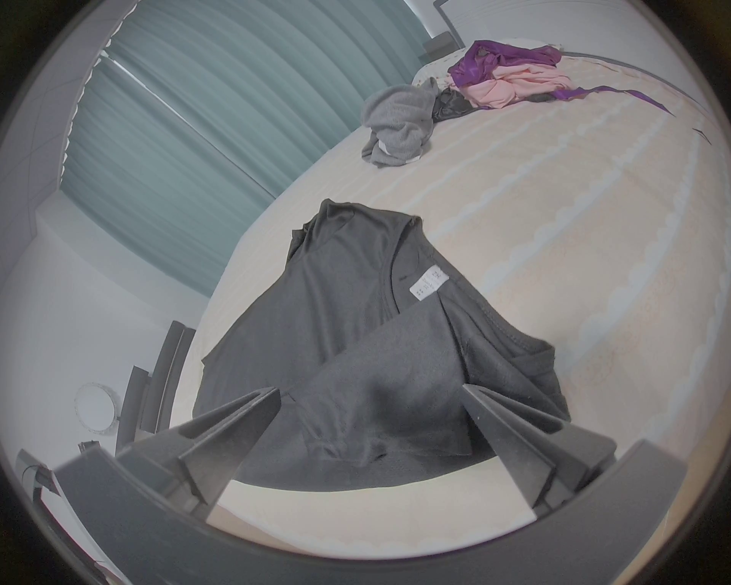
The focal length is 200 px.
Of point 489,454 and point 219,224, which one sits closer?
point 489,454

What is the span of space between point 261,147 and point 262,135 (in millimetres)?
96

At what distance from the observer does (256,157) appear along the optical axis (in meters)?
1.174

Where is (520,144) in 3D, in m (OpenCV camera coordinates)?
(0.204, -0.194, 0.176)

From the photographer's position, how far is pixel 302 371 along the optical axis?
197 millimetres

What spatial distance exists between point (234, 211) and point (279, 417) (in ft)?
5.949

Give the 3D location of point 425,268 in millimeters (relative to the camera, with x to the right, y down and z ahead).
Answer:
(56, -22, 177)

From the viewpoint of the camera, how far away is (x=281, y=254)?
0.441 meters

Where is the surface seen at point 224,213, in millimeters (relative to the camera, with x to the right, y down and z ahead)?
(-1217, -682, 1414)

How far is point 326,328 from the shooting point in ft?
0.689

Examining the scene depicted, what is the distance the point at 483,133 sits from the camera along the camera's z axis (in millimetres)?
233

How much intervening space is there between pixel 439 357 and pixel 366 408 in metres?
0.063

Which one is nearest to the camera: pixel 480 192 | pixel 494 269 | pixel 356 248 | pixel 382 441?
pixel 382 441

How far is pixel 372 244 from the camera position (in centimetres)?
23.9

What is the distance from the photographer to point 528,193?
0.476ft

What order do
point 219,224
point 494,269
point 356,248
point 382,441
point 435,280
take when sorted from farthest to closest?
1. point 219,224
2. point 356,248
3. point 435,280
4. point 494,269
5. point 382,441

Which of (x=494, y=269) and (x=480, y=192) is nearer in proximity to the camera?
(x=494, y=269)

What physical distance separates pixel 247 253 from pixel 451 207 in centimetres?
82.7

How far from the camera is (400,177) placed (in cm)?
29.7

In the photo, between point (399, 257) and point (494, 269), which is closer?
point (494, 269)

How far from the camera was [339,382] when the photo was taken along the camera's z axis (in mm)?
155

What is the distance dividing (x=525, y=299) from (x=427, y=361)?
0.082 m

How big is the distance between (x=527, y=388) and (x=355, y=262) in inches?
8.19
